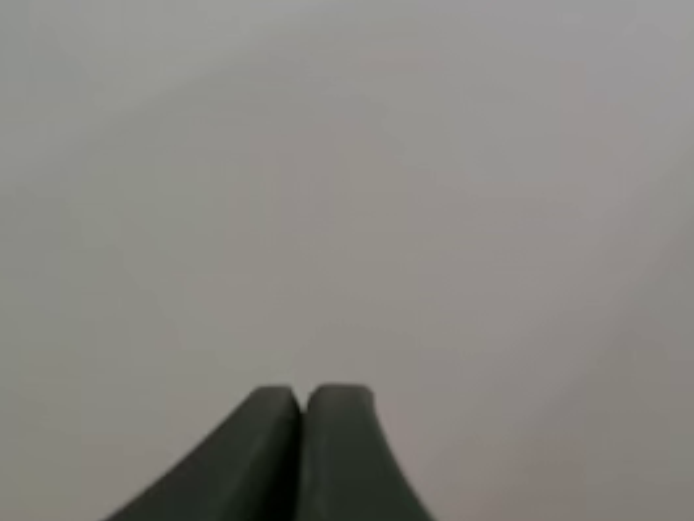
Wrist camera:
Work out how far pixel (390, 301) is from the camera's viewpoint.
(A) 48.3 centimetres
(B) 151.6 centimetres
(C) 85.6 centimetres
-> A
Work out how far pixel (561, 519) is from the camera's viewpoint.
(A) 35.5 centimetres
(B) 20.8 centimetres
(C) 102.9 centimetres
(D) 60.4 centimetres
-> D
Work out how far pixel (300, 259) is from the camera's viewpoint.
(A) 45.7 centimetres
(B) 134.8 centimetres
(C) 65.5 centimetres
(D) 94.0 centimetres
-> A
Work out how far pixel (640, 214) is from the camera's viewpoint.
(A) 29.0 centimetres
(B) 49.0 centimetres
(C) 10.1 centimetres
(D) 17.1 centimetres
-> B
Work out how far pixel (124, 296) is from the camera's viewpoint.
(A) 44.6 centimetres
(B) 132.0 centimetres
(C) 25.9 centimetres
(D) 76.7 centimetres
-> A
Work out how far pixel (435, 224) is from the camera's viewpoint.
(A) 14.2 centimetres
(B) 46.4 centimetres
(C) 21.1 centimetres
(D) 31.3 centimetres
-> B
